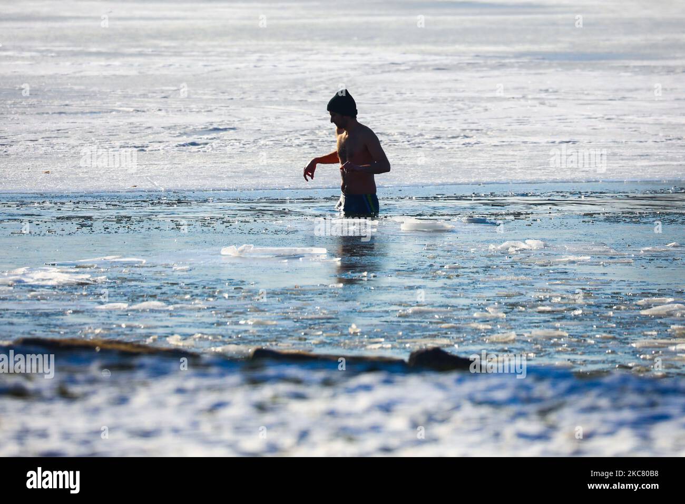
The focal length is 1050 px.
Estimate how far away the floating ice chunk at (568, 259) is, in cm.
777.0
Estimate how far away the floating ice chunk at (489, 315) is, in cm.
589.8
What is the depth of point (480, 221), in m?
9.867
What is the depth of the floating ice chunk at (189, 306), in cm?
607.8
